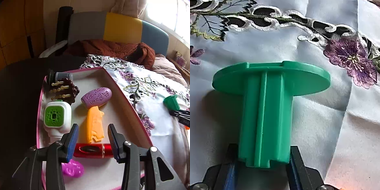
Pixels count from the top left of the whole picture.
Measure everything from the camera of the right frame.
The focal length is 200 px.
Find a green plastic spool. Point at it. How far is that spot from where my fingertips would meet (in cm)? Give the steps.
Where the fingertips would meet: pixel (263, 154), depth ≈ 12.9 cm
Green plastic spool: pixel (267, 106), depth ≈ 10.3 cm
Forward = object depth − fingertip depth = 10.3 − 12.9 = -2.6 cm
Right of the fingertips ≈ 0.1 cm
Down from the fingertips ≈ -3.3 cm
Straight-line distance = √(forward² + right² + down²) = √((-2.6)² + 0.1² + (-3.3)²) = 4.2 cm
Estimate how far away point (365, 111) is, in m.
0.143
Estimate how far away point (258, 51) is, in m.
0.166
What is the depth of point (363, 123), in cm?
13.7
